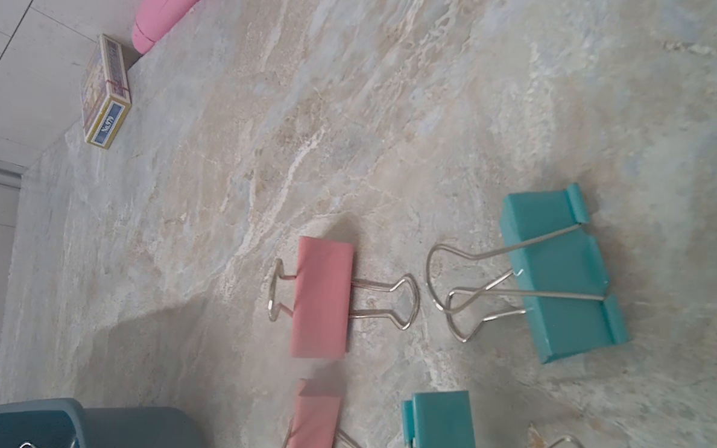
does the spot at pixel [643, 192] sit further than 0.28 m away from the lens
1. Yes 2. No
2.
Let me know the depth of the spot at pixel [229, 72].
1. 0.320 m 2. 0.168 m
1.
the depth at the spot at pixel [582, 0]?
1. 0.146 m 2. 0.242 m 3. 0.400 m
1.
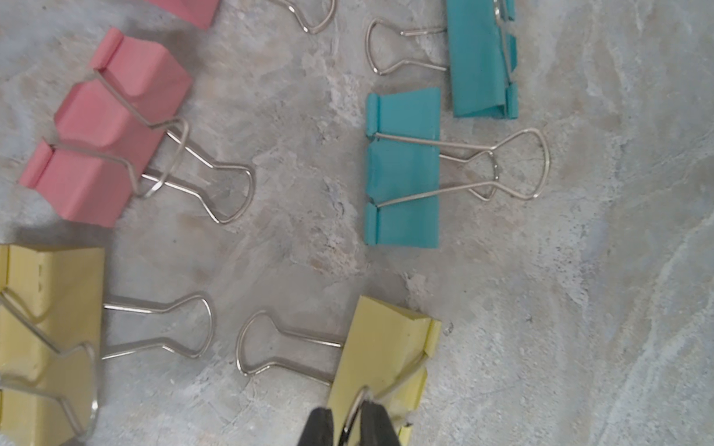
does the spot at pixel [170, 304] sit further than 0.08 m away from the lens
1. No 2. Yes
2.
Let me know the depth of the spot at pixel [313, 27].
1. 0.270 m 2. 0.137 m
2.
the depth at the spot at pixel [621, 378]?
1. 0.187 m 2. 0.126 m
1.
